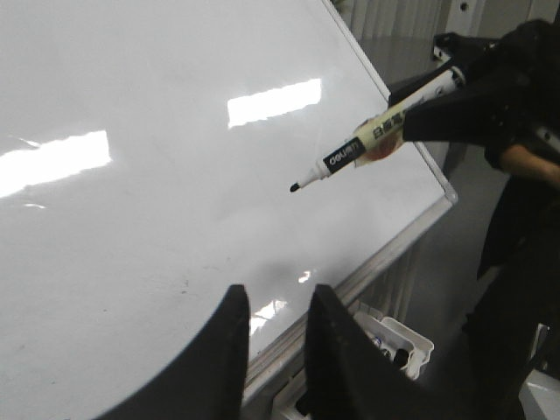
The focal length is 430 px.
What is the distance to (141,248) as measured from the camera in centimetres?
28.6

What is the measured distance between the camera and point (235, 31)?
467 mm

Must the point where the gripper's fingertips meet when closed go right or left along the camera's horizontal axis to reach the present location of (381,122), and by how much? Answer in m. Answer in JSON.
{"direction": "right", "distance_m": 0.065}

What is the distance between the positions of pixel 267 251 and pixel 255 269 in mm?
22

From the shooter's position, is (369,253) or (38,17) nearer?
(38,17)

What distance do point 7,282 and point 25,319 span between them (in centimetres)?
2.3

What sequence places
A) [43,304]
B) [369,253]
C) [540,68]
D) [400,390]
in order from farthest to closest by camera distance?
1. [369,253]
2. [540,68]
3. [43,304]
4. [400,390]

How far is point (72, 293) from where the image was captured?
0.248 m

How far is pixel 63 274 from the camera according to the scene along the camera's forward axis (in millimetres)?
250

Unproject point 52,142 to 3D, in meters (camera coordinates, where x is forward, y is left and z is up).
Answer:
(0.284, 0.149, 0.033)

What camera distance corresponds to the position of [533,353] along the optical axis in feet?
1.679

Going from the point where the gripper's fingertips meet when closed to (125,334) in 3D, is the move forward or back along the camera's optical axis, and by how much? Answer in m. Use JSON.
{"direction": "forward", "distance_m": 0.138}

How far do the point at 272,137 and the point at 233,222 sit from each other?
0.115 metres

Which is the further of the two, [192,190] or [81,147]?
[192,190]

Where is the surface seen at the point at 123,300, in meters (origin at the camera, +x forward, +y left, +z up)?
(0.263, 0.095, -0.065)

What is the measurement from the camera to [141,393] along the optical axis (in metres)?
0.067

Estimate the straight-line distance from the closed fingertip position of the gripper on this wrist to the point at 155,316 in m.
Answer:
0.178

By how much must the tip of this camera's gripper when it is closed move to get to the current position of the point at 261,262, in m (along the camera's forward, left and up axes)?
(0.226, 0.015, -0.022)

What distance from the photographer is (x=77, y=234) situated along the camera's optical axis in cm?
26.5

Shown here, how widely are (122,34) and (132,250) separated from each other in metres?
0.193

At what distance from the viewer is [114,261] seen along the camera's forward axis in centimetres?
27.2

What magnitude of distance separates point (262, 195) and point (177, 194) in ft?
0.275

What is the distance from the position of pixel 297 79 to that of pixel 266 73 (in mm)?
50

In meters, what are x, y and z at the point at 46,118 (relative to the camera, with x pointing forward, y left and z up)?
(0.290, 0.155, 0.049)

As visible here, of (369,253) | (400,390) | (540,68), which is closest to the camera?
(400,390)

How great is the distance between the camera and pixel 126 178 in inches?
11.97
